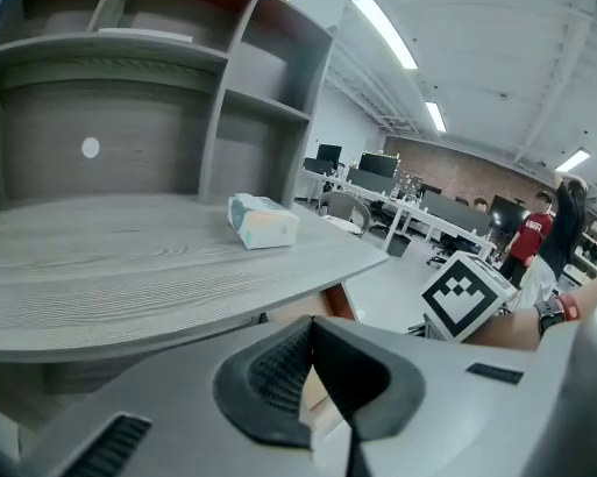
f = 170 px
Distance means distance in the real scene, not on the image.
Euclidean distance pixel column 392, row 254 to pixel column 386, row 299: 1.11 m
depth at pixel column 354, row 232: 1.53 m
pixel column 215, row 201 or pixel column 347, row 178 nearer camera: pixel column 215, row 201
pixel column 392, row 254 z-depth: 2.37 m
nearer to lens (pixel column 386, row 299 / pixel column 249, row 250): pixel column 249, row 250
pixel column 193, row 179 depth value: 0.44 m
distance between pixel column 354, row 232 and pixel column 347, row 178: 1.46 m
